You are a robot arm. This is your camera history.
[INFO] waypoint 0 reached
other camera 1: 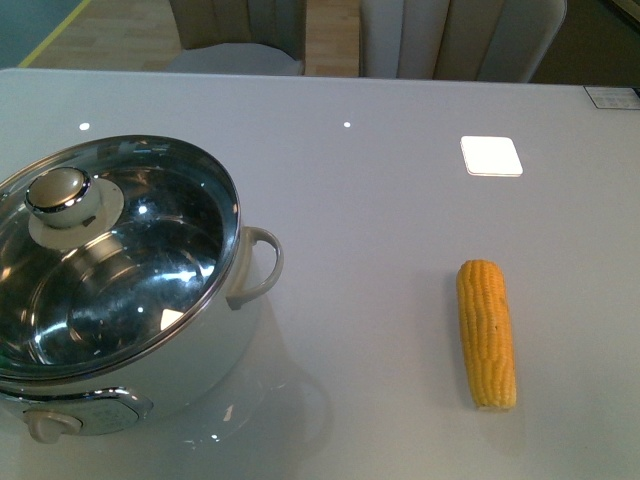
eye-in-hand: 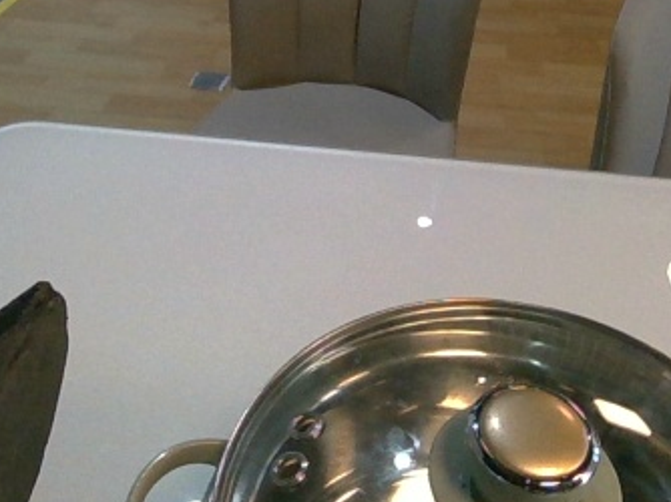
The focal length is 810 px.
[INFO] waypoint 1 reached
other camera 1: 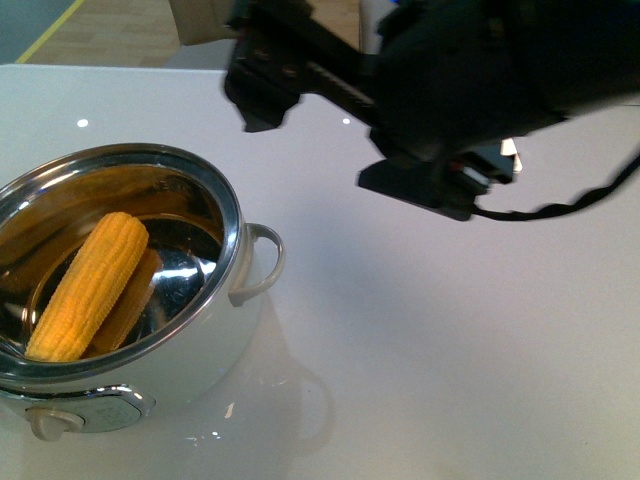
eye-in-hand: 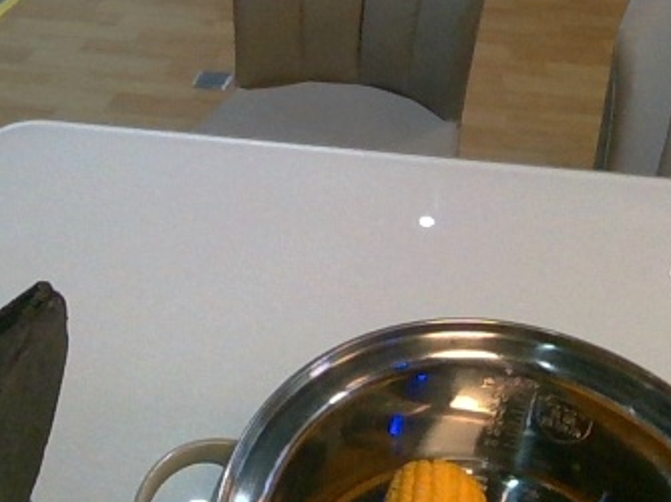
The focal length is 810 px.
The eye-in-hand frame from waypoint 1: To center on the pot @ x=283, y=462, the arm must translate left.
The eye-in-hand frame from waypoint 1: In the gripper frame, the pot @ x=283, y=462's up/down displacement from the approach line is 0.223 meters down.
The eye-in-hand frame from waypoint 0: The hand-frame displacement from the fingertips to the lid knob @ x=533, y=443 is 0.065 meters right, 0.156 meters down and 0.110 meters forward.
